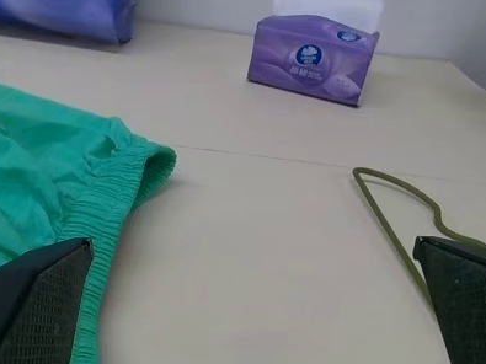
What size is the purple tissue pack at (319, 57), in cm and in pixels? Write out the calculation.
Actual size: about 12.2 cm
Edge pixels: (255, 41), (367, 69)
Apparent size = sqrt((367 - 255)^2 + (69 - 41)^2) = 115 px
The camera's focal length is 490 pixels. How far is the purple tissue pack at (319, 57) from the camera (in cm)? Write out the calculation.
Distance = focal length * actual size / apparent size = 490 * 12.2 / 115 = 52.0 cm
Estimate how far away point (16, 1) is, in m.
0.534
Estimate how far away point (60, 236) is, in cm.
22.9
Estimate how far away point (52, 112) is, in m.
0.337
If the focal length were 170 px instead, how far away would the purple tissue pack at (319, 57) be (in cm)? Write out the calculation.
Distance = focal length * actual size / apparent size = 170 * 12.2 / 115 = 18.0 cm
